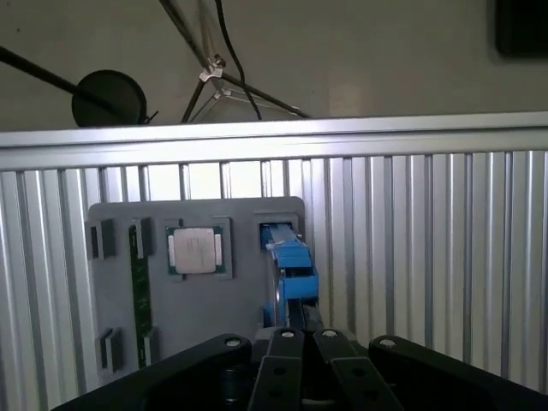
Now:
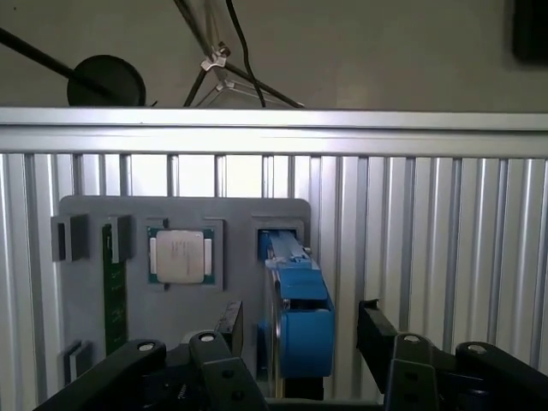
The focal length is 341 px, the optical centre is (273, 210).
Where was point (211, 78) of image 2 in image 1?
[209, 88]
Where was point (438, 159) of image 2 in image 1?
[413, 157]
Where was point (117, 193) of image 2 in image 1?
[138, 200]
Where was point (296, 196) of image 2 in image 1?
[291, 194]
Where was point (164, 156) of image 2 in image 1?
[176, 165]
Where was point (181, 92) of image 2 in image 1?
[180, 102]
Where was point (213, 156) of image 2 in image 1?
[218, 163]
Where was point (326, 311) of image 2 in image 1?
[313, 276]
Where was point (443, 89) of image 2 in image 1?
[431, 87]
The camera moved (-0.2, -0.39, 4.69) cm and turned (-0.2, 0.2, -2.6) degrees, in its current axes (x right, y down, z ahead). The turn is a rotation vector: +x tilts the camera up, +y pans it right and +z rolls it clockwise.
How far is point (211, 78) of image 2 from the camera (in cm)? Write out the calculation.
Same point in image 1: (209, 88)
Lens distortion: small
Corrected for the turn = (209, 88) rotated by (0.2, -0.2, 2.6) degrees = (213, 84)
Disparity in y = 84 - 78 = 6 px, too small to triangulate
Depth by eye ~ 104.4 cm
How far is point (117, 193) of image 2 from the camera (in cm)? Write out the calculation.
Same point in image 1: (138, 200)
Lens distortion: small
Corrected for the turn = (138, 200) rotated by (0.2, -0.2, 2.6) degrees = (137, 193)
Disparity in x = 137 - 117 = 20 px
Pixels from centre = 137 - 273 = -136 px
Depth = (focal length * move right - pixels from centre * move ahead) / disparity = (341 * (-0.2) - (-136) * 4.69) / 20 = (-68.2 - (-637.84)) / 20 = 569.64 / 20 = 28.5 cm
